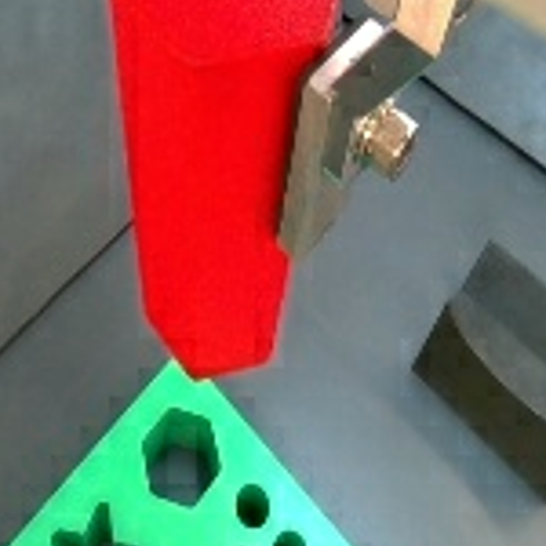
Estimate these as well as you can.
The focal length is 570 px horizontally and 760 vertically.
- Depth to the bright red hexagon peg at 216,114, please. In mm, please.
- 113 mm.
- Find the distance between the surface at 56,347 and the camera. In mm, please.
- 447 mm.
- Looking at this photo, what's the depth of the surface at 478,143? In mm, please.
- 615 mm.
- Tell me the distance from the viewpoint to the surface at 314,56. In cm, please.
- 11.3 cm.
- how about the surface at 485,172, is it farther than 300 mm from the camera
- Yes.
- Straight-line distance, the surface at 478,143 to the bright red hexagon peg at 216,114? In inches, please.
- 21.8 in.
